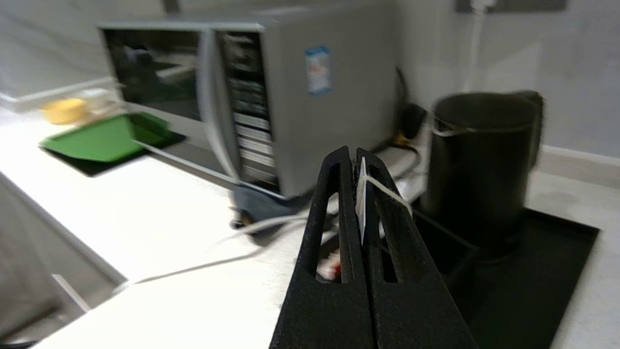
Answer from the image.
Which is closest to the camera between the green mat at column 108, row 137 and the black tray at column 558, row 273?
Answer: black tray
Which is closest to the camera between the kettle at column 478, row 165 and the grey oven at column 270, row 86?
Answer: kettle
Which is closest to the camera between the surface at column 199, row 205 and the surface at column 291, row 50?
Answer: surface at column 291, row 50
